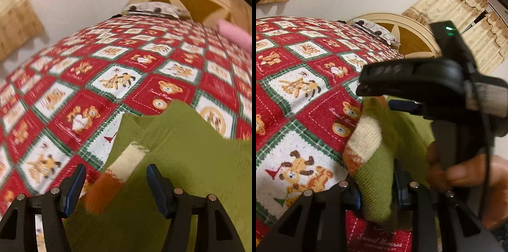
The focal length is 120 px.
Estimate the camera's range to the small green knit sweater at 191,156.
11.8cm.

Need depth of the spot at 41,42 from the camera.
94.7cm.

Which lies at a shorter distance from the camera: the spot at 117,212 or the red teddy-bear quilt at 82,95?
The spot at 117,212.

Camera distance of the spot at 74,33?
60.3cm.

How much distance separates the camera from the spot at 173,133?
13.4cm.

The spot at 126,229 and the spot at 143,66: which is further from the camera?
The spot at 143,66.

